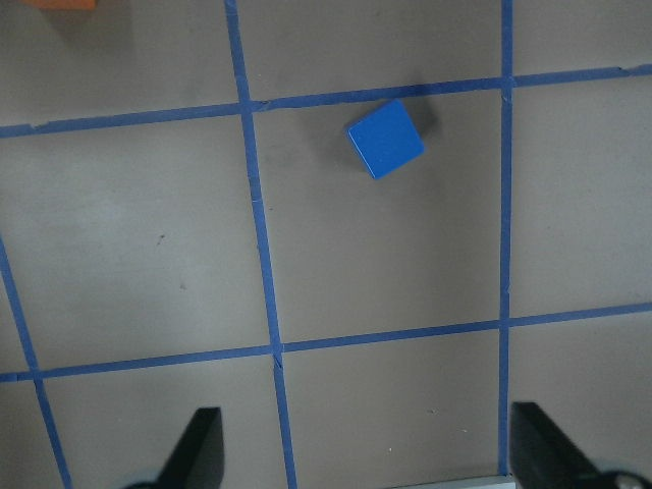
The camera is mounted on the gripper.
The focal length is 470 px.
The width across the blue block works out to 0.049 meters.
